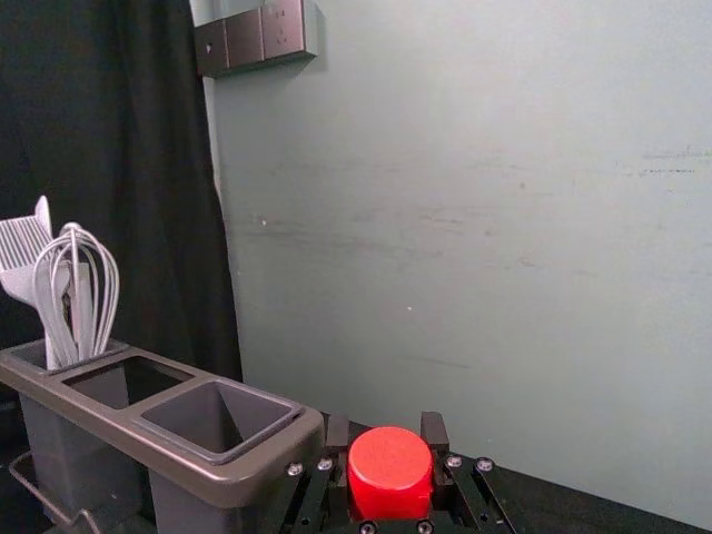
- range to the spot at pixel [94, 156]: 31 inches
- the spot at pixel [306, 118] camera depth: 31 inches
- the spot at pixel [20, 236] depth value: 11 inches
- distance camera to the spot at pixel [136, 88]: 32 inches
